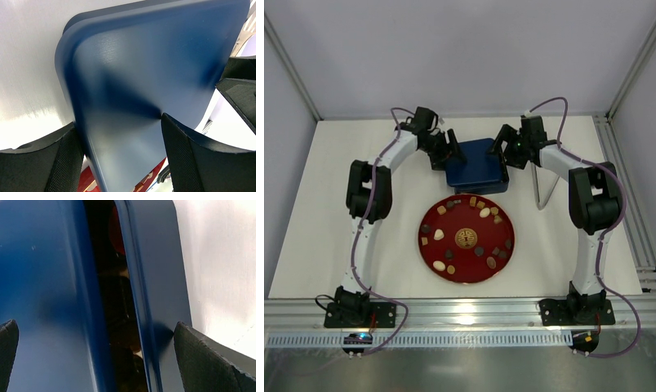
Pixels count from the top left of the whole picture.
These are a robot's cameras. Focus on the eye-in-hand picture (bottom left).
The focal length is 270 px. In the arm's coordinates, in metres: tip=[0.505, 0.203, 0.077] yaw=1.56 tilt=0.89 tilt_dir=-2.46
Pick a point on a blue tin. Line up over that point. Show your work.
Blue tin: pixel (158, 268)
Spot straight below the gripper: (95, 329)
Error right in the image ≈ 0.027 m
Error up in the image ≈ 0.033 m
Image right, in the arm's axes = (cos(yaw), sin(yaw)) = (cos(1.56), sin(1.56)) = (0.011, 1.000)
Image up, in the arm's axes = (-sin(yaw), cos(yaw)) = (-1.000, 0.011)
Move = error right × image right + error up × image up = 0.027 × (0.011, 1.000) + 0.033 × (-1.000, 0.011) = (-0.033, 0.027) m
Target = tip + move = (0.505, 0.203) + (-0.033, 0.027) = (0.472, 0.230) m
Length of the move = √((-0.033)² + 0.027²) = 0.043 m
Lined up before the move (within 0.02 m)? 0.043 ≥ 0.02, so no
